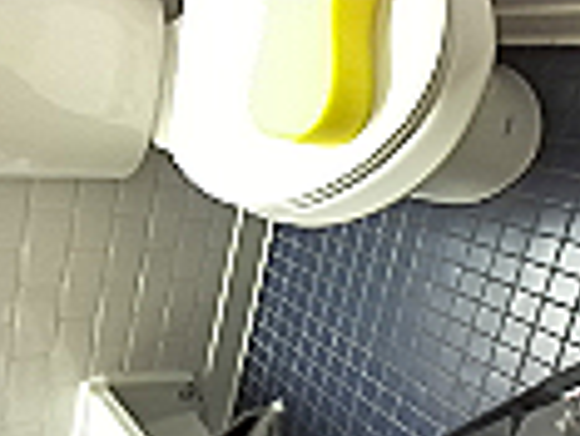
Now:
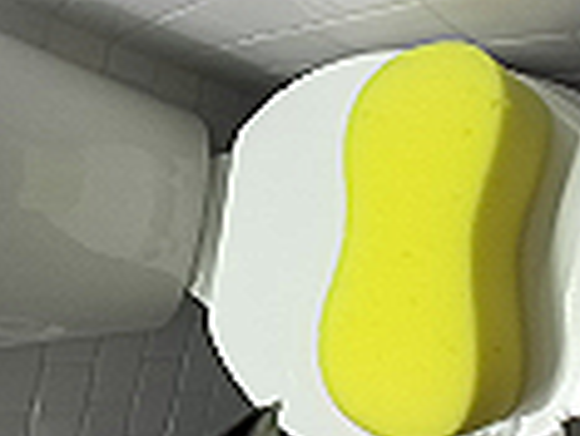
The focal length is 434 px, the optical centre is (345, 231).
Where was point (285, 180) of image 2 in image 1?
[225, 22]
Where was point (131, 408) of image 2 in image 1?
[107, 258]
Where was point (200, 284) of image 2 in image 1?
[162, 133]
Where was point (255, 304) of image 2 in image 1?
[207, 124]
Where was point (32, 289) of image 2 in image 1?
[21, 120]
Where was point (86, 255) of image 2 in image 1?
[64, 95]
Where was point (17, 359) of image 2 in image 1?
[6, 202]
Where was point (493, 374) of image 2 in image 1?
[346, 89]
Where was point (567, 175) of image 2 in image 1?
out of view
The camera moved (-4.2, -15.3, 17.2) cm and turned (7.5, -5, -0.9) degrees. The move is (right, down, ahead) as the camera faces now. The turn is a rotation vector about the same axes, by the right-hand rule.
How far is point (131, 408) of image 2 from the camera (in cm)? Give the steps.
In image 1: (107, 258)
Lens distortion: small
With the camera's turn undone = (107, 258) rotated by (-7.5, 5, 0.9) degrees = (150, 310)
Disparity in y = 310 − 408 = -98 px
Pixels from centre = 310 − 231 = 79 px
Depth = (focal length × move down − pixels from centre × move ahead) ÷ disparity = (434 × (-15.3) − 79 × 17.2) ÷ (-98) = (-6640.2 − 1358.8) ÷ (-98) = -7999 ÷ (-98) = 81.6 cm
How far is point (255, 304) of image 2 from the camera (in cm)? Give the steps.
In image 1: (207, 124)
Lens distortion: small
With the camera's turn undone = (207, 124) rotated by (-7.5, 5, 0.9) degrees = (252, 183)
Disparity in y = 183 − 304 = -121 px
Pixels from centre = 183 − 231 = -48 px
Depth = (focal length × move down − pixels from centre × move ahead) ÷ disparity = (434 × (-15.3) − (-48) × 17.2) ÷ (-121) = (-6640.2 − (-825.6)) ÷ (-121) = -5814.6 ÷ (-121) = 48.1 cm
